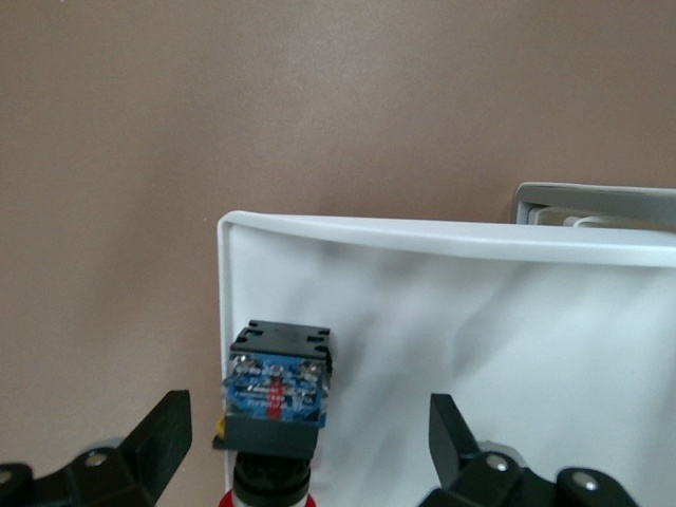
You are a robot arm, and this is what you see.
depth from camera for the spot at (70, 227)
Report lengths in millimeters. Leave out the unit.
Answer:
300
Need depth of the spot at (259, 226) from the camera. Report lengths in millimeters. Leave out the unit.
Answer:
145
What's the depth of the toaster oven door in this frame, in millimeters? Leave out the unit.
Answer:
toaster oven door not visible
